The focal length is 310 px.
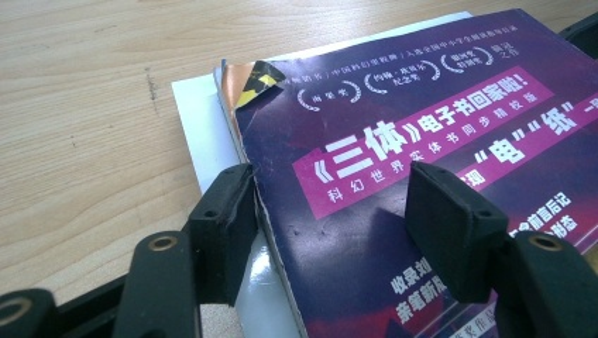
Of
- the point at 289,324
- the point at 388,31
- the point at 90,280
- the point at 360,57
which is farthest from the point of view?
the point at 388,31

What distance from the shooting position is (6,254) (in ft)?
0.408

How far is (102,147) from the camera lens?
15.3 cm

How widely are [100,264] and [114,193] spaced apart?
32 millimetres

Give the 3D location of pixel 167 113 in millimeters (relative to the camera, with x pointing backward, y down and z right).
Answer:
(-166, -30, -72)

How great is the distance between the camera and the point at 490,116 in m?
0.122

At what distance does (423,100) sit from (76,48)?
8.38 inches

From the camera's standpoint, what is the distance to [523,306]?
0.184ft

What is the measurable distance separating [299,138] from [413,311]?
0.062 metres

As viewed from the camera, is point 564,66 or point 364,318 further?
point 564,66

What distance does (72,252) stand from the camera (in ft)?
0.409

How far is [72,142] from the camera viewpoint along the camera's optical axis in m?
0.155

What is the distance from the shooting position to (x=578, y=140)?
0.116 metres

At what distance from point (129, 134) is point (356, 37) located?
152 millimetres

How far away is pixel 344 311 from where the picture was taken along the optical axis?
7.6 cm

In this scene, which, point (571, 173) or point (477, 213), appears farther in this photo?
point (571, 173)

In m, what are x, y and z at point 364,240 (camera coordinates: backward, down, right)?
(-0.087, 0.020, 0.018)

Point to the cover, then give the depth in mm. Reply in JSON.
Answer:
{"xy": [425, 141], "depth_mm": 110}
